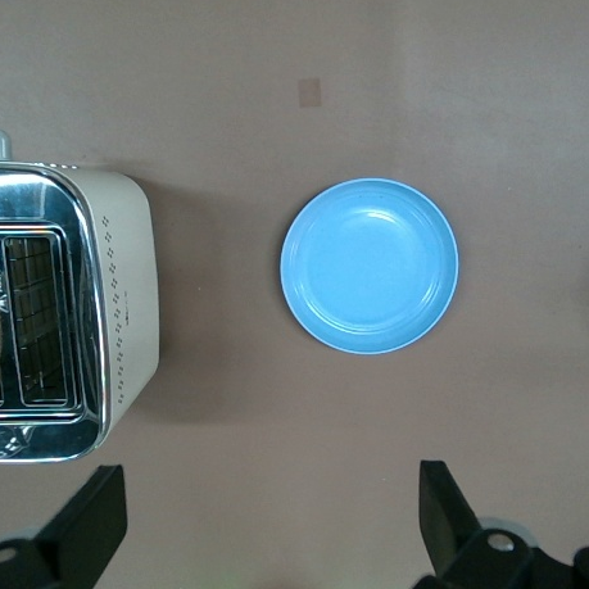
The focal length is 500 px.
Hit the toaster from its left side, as seen in the image: would it move toward the picture's middle? yes
If this picture were projected onto a translucent screen, which side would the toaster be on for someone watching from behind it: right or left? right
